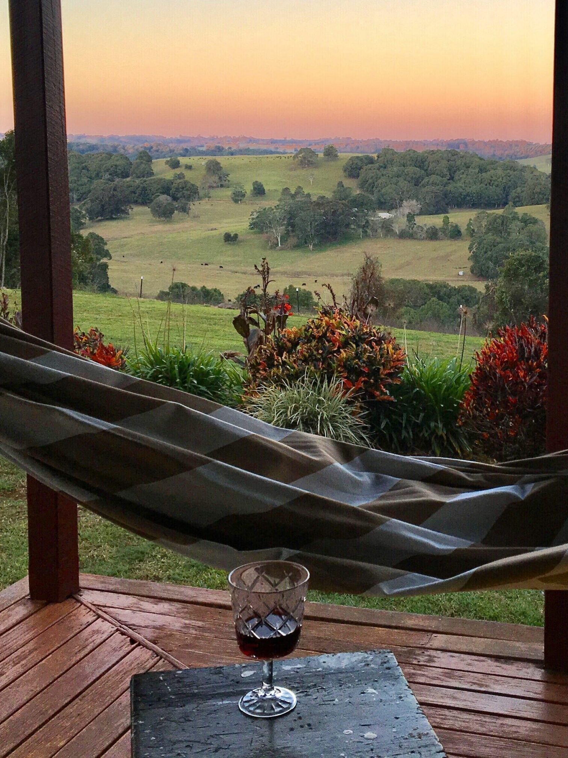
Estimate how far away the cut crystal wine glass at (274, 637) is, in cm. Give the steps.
Edge pixels: (269, 561), (269, 718)
True size ≈ 20.1 cm
Apparent size = 718 - 561 = 157 px
Focal length ≈ 910 px
Distance = focal length * true size / apparent size = 910 * 20.1 / 157 = 116.5 cm
